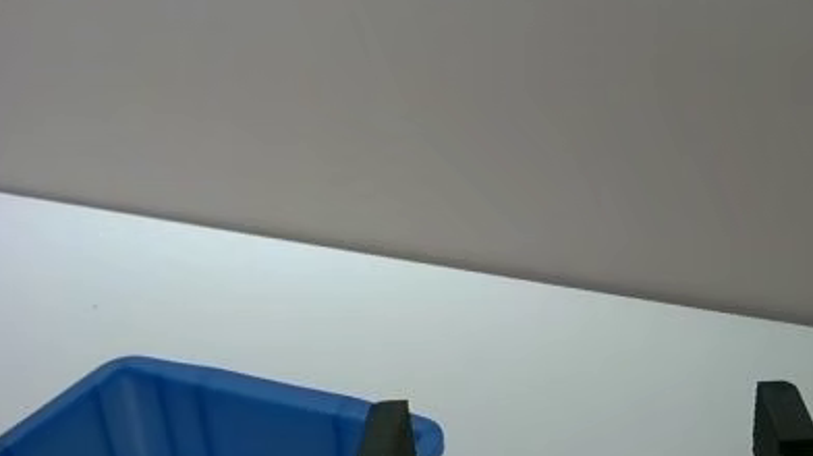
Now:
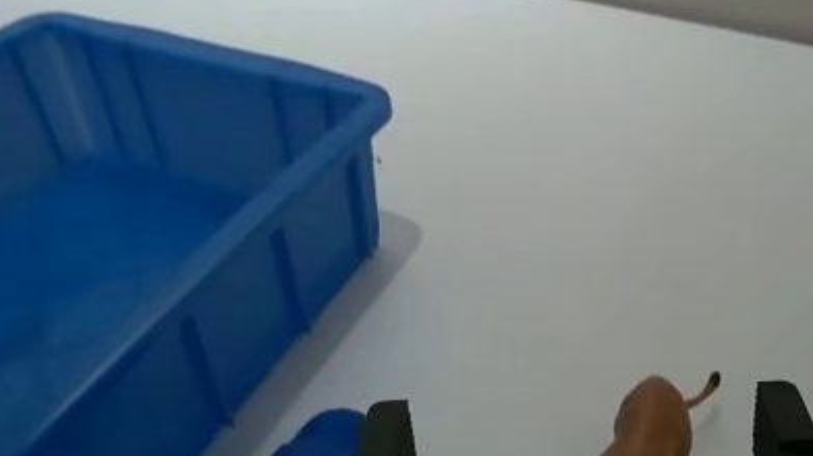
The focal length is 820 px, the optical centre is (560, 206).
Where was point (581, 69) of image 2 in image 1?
[592, 361]
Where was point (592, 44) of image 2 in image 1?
[598, 334]
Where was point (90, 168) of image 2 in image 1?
out of view
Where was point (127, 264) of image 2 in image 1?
out of view
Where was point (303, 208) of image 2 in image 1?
out of view
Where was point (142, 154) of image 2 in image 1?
out of view
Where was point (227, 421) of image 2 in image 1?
out of view
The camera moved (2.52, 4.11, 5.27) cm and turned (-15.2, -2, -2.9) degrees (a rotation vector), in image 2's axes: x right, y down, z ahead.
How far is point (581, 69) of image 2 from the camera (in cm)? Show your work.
Match in image 1: (592, 361)
Lens distortion: small
Without the rotation = (592, 361) rotated by (15.2, 2, 2.9) degrees = (618, 144)
Disparity in y = 144 - 69 = 75 px
Pixels from centre = 144 - 206 = -62 px
Depth = (focal length * move down - pixels from centre * move ahead) / disparity = (820 * 4.11 - (-62) * 5.27) / 75 = (3370.2 - (-326.74)) / 75 = 3696.94 / 75 = 49.3 cm
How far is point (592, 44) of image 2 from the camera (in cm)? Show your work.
Match in image 1: (598, 334)
Lens distortion: small
Without the rotation = (598, 334) rotated by (15.2, 2, 2.9) degrees = (626, 118)
Disparity in y = 118 - 44 = 74 px
Pixels from centre = 118 - 206 = -88 px
Depth = (focal length * move down - pixels from centre * move ahead) / disparity = (820 * 4.11 - (-88) * 5.27) / 74 = (3370.2 - (-463.76)) / 74 = 3833.96 / 74 = 51.8 cm
